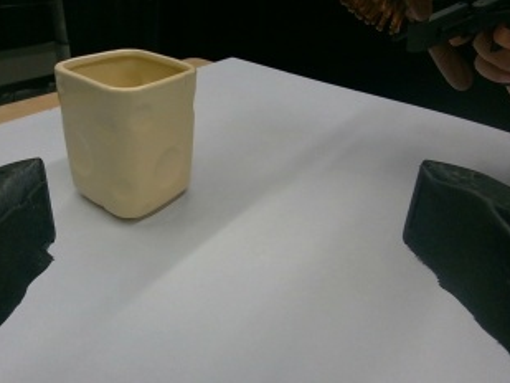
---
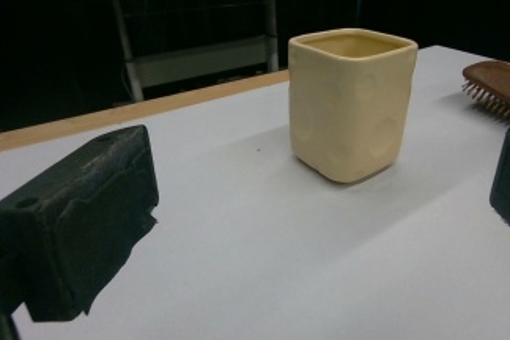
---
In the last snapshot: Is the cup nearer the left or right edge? right
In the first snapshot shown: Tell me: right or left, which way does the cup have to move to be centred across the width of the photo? right
